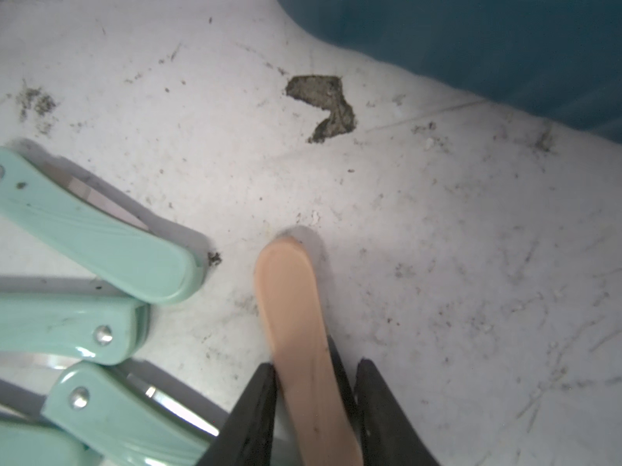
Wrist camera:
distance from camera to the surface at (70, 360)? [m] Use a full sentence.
Seen from the camera, the surface at (70, 360) lies at a depth of 0.098 m.
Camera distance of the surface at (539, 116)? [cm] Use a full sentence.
In this image, the depth of the surface at (539, 116) is roughly 10.5 cm.
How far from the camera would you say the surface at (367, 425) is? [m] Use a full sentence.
The surface at (367, 425) lies at roughly 0.079 m from the camera.
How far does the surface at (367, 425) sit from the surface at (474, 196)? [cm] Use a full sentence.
The surface at (367, 425) lies at a distance from the surface at (474, 196) of about 8.6 cm.
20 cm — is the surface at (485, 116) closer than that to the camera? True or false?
True
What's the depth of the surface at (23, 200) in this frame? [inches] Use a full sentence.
From the lens, the surface at (23, 200) is about 3.9 in away.
